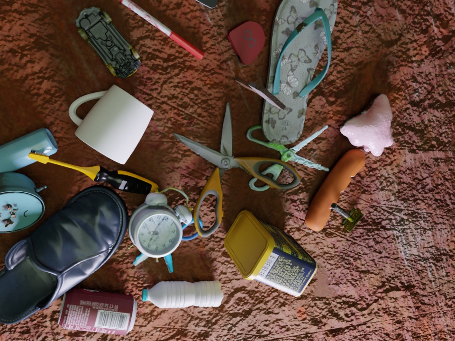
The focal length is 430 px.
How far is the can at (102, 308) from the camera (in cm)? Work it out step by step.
Opposite edges: (60, 308), (135, 317)
True size ≈ 12.3 cm
Size in pixels = √((135 − 60)² + (317 − 308)²) = 76 px
Distance = focal length × true size ÷ size in pixels = 430 × 12.3 ÷ 76 = 69.6 cm
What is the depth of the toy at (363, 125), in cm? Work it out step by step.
Opposite edges: (343, 135), (386, 95)
True size ≈ 10.1 cm
Size in pixels = √((386 − 343)² + (135 − 95)²) = 59 px
Distance = focal length × true size ÷ size in pixels = 430 × 10.1 ÷ 59 = 73.6 cm
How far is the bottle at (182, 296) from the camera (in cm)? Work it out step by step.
Opposite edges: (142, 295), (223, 294)
True size ≈ 14.0 cm
Size in pixels = √((223 − 142)² + (295 − 294)²) = 81 px
Distance = focal length × true size ÷ size in pixels = 430 × 14.0 ÷ 81 = 74.3 cm
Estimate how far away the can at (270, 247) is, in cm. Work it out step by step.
Opposite edges: (227, 233), (309, 281)
True size ≈ 15.9 cm
Size in pixels = √((309 − 227)² + (281 − 233)²) = 95 px
Distance = focal length × true size ÷ size in pixels = 430 × 15.9 ÷ 95 = 72.0 cm
